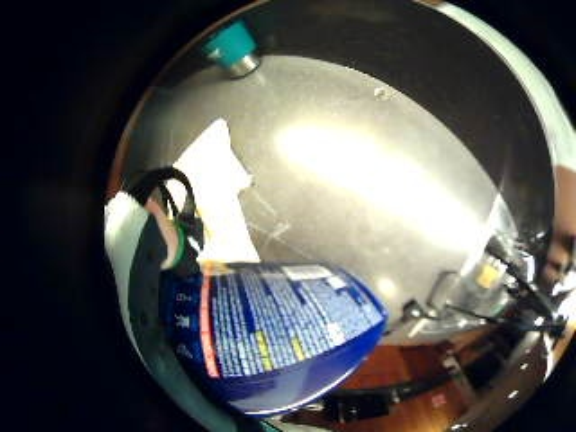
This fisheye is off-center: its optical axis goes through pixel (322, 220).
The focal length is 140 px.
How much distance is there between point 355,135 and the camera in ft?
0.657

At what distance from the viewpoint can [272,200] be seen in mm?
232

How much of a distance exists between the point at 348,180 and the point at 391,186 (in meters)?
0.078

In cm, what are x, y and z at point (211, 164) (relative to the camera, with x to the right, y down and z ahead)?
(-21.5, -10.9, 20.3)

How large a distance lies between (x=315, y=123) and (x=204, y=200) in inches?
10.48

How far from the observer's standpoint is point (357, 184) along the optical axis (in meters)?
0.221

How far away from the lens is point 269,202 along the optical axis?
23.4 centimetres

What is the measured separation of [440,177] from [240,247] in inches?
17.16

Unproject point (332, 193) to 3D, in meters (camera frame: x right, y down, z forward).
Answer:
(0.017, -0.046, 0.227)

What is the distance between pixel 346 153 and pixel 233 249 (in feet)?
0.966

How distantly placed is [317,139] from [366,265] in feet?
0.823

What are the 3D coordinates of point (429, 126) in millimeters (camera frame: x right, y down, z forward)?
(212, -187, 184)

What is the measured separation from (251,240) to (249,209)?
63mm

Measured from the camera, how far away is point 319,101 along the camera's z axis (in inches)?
7.32

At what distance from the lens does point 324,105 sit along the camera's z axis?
7.38 inches

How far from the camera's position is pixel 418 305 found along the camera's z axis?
0.912 ft

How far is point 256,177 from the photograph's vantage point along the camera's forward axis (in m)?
0.222

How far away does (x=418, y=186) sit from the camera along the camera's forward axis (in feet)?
0.707
